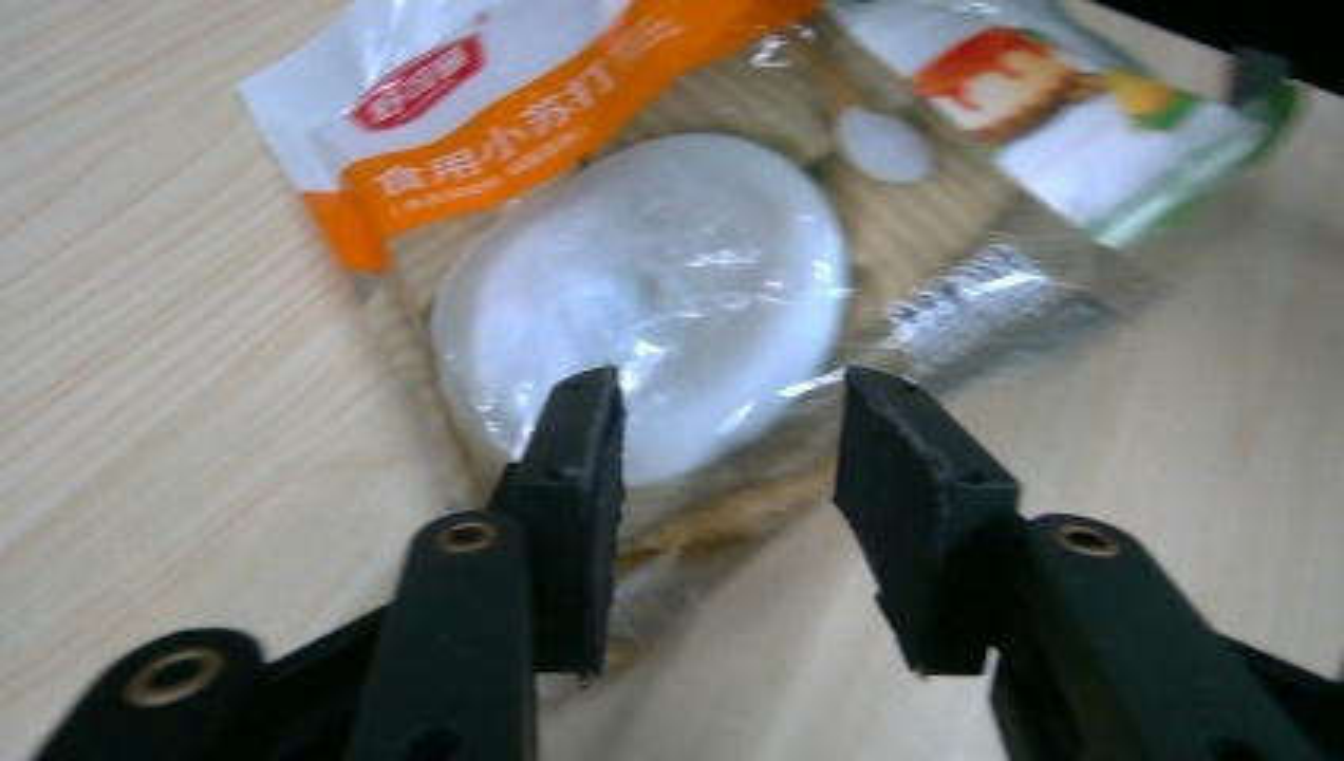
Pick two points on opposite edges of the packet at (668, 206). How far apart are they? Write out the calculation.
Actual span ≈ 14.2 cm
Edge pixels: (410, 386), (879, 61)
Apparent span = √((879 - 410)² + (386 - 61)²) = 571 px
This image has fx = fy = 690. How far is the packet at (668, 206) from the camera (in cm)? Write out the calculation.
Depth = focal length · actual span / apparent span = 690 · 14.2 / 571 = 17.2 cm
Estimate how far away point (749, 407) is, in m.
0.136
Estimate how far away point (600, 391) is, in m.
0.094
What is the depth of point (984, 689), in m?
0.142
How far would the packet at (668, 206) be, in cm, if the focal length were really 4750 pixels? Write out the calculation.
Depth = focal length · actual span / apparent span = 4750 · 14.2 / 571 = 118.1 cm
